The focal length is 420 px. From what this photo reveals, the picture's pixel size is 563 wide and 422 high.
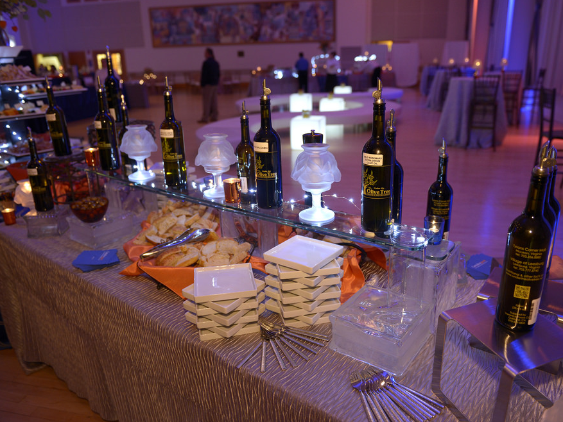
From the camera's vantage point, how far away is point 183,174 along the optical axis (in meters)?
1.81

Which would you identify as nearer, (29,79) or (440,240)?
(440,240)

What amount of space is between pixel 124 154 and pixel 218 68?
24.3 feet

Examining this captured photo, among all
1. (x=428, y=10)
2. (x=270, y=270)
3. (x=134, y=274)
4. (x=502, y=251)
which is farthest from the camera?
(x=428, y=10)

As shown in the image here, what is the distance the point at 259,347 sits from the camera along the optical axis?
115 cm

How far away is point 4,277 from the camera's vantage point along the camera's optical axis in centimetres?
215

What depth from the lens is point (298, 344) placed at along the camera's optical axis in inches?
45.5

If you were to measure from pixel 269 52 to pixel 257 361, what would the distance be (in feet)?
50.3

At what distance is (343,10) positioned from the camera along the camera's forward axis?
1403cm

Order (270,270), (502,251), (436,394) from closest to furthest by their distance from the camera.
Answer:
1. (436,394)
2. (270,270)
3. (502,251)

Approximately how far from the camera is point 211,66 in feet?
28.6

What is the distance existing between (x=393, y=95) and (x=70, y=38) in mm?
14129

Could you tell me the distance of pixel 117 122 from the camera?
88.6 inches

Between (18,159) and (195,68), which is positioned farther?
(195,68)

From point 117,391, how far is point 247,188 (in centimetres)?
91

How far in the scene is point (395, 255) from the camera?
1177 mm

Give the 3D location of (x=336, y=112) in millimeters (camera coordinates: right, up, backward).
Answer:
(939, 1688, -7100)

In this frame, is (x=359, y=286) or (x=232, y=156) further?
(x=232, y=156)

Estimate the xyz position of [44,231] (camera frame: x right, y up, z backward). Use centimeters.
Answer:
(-110, -9, -200)

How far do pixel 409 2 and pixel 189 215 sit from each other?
14.9m

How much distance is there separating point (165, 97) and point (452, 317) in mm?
1361

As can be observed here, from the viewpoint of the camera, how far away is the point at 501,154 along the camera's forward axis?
5.74 metres

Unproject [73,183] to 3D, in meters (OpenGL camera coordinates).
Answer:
(-1.07, 0.14, -2.19)
